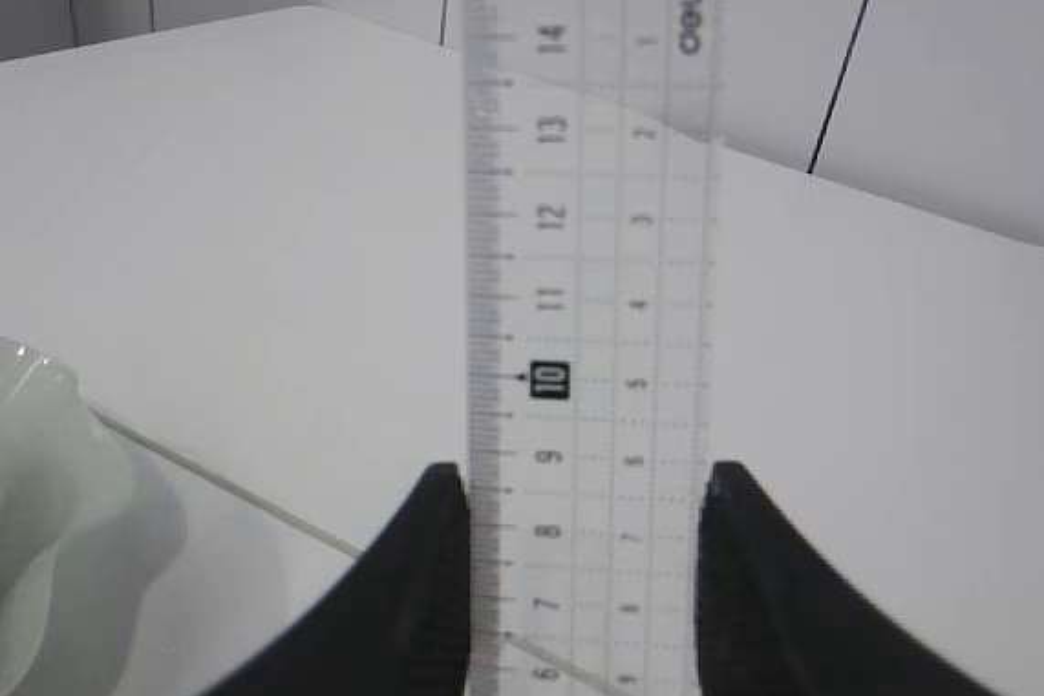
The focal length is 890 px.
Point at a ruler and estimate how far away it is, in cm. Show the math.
Pixel: (585, 262)
Endpoints: (468, 334), (706, 334)
Apparent size = 706 - 468 = 238 px
Actual size: about 2.9 cm
Depth = focal length * actual size / apparent size = 890 * 2.9 / 238 = 10.8 cm
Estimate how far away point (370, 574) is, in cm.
8.7
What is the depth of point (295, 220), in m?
0.571
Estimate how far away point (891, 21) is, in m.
0.743
